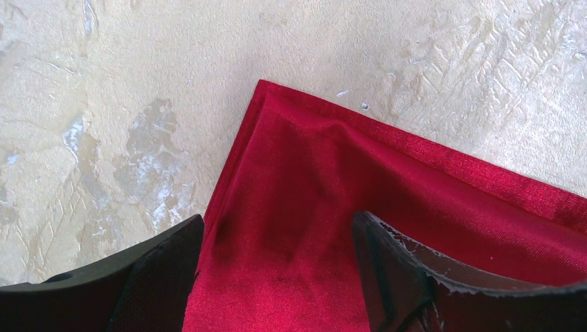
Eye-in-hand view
Along the viewing direction, how far away is the red napkin at pixel (x=320, y=165)?
The z-distance from the camera to the red napkin at pixel (x=320, y=165) is 0.147 m.
Looking at the gripper, is the red napkin at pixel (x=320, y=165) off to its left or its right?
Aligning the TCP with the red napkin at pixel (x=320, y=165) requires a shift to the right.
